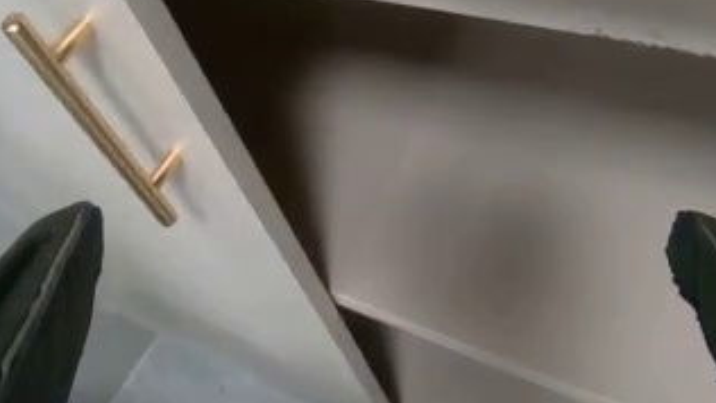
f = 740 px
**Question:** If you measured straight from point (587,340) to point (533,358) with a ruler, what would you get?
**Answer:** 0.035 m

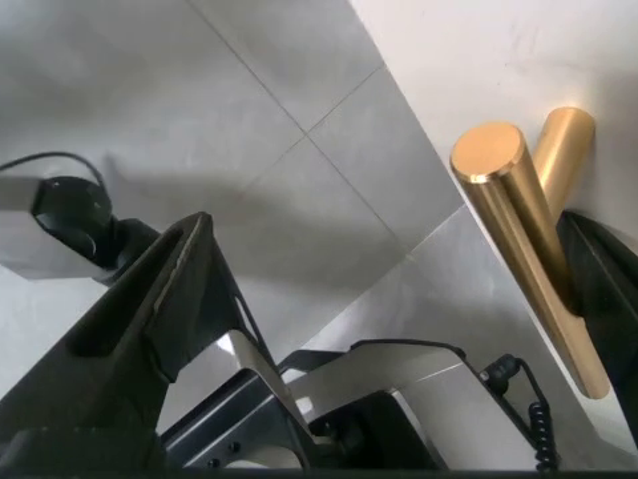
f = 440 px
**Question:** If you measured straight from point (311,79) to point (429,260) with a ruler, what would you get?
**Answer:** 0.458 m

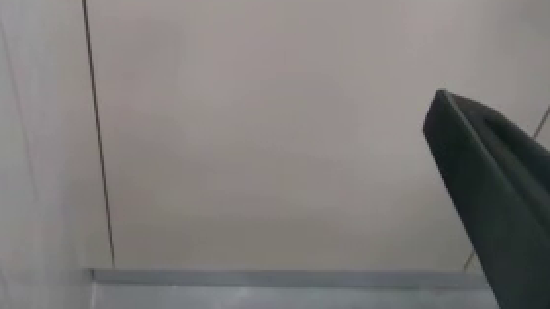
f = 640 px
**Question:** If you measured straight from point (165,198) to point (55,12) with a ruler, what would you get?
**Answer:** 0.231 m

